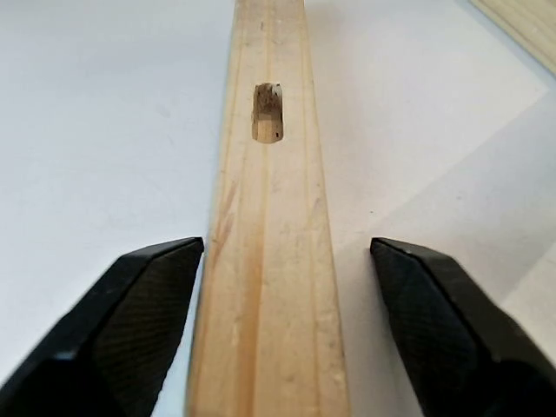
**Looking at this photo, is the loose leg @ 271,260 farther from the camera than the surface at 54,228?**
nope

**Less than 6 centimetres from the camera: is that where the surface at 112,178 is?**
nope

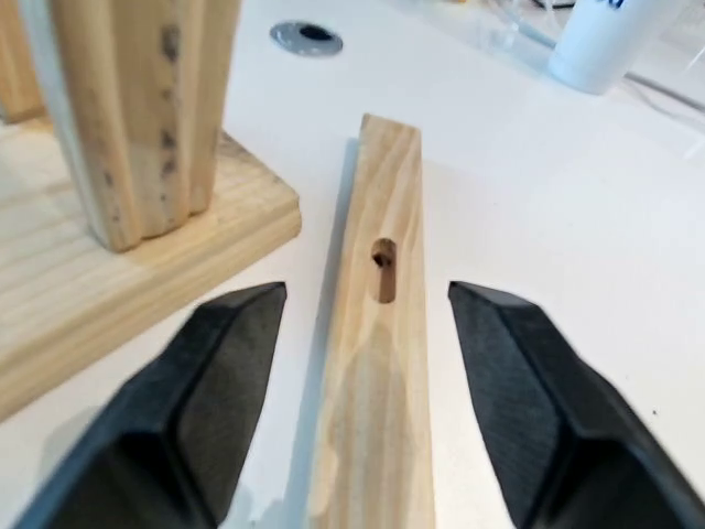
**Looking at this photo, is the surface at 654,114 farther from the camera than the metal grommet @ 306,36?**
yep

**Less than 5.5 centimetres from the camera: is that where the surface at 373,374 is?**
nope

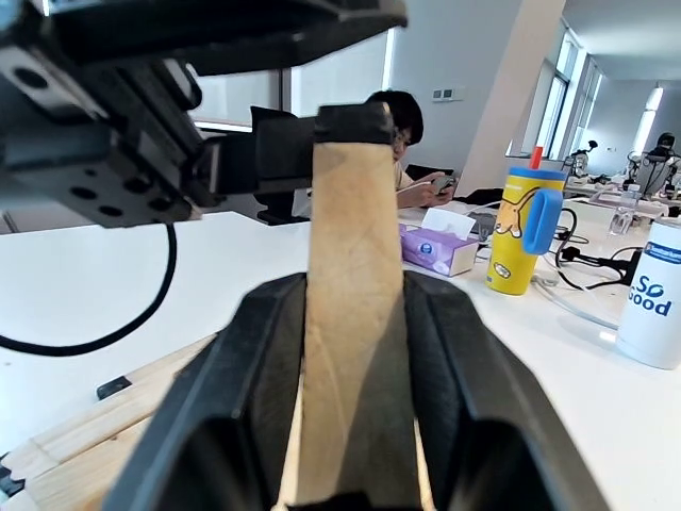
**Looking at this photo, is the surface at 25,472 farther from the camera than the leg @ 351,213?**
yep

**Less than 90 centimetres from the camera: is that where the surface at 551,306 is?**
yep

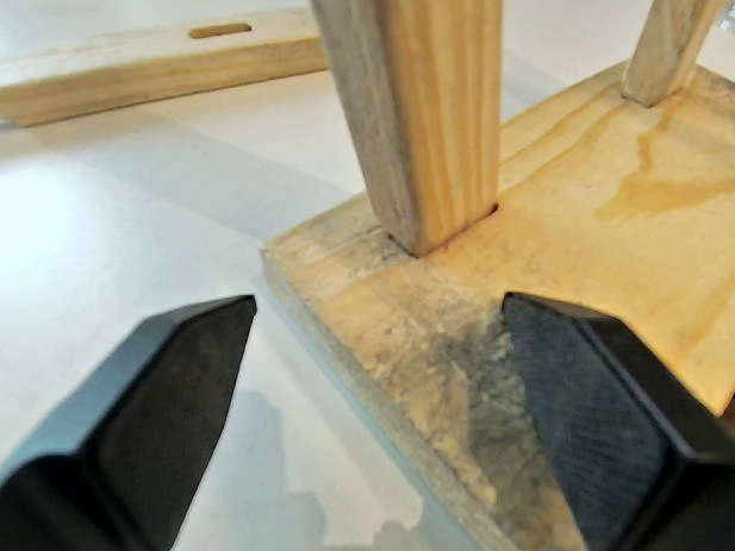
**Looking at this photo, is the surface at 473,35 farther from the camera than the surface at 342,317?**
nope

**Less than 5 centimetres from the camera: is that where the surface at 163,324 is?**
nope

